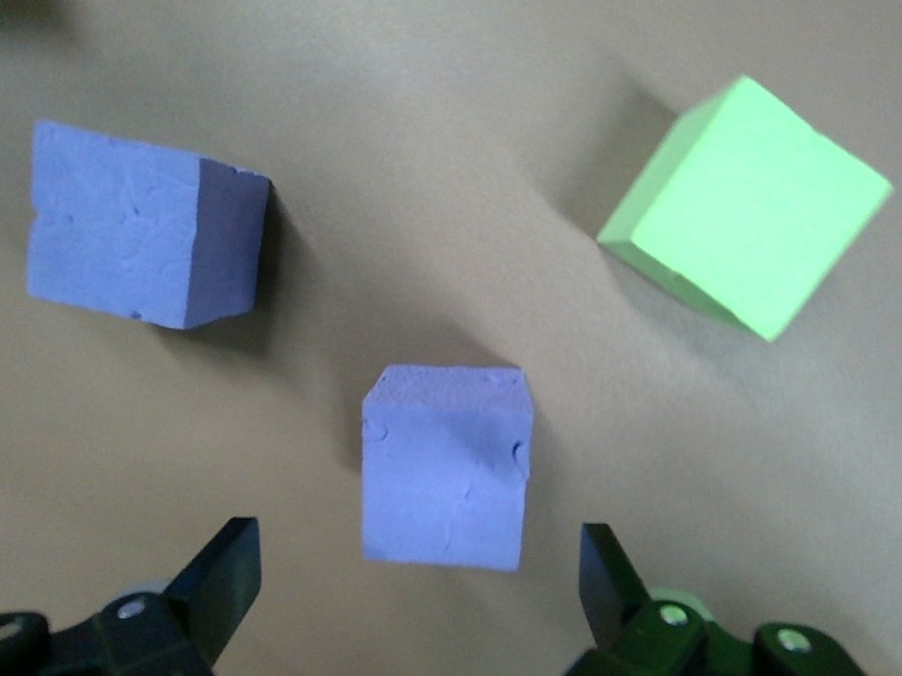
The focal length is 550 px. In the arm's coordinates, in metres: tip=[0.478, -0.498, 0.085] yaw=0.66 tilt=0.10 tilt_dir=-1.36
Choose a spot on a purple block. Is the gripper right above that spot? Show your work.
Purple block: at (446, 428)
Where the gripper would land: (430, 503)
Error right in the picture ≈ 0.006 m
Error up in the picture ≈ 0.028 m
Picture right, in the arm's axes = (cos(yaw), sin(yaw)) = (cos(0.66), sin(0.66)) = (0.790, 0.613)
Picture up, in the arm's axes = (-sin(yaw), cos(yaw)) = (-0.613, 0.790)
Move = error right · picture right + error up · picture up = 0.006 · (0.790, 0.613) + 0.028 · (-0.613, 0.790) = (-0.012, 0.026) m
Target = tip + move = (0.478, -0.498) + (-0.012, 0.026) = (0.466, -0.472) m
Distance to move = √((-0.012)² + 0.026²) = 0.029 m
Lined up (within 0.02 m)? 0.029 ≥ 0.02, so no
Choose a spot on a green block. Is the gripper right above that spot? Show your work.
Green block: at (747, 204)
Where the gripper would land: (430, 503)
Error right in the picture ≈ 0.104 m
Error up in the picture ≈ 0.101 m
Picture right, in the arm's axes = (cos(yaw), sin(yaw)) = (cos(0.66), sin(0.66)) = (0.790, 0.613)
Picture up, in the arm's axes = (-sin(yaw), cos(yaw)) = (-0.613, 0.790)
Move = error right · picture right + error up · picture up = 0.104 · (0.790, 0.613) + 0.101 · (-0.613, 0.790) = (0.020, 0.144) m
Target = tip + move = (0.478, -0.498) + (0.020, 0.144) = (0.498, -0.354) m
Distance to move = √(0.020² + 0.144²) = 0.145 m
Lined up (within 0.02 m)? 0.145 ≥ 0.02, so no
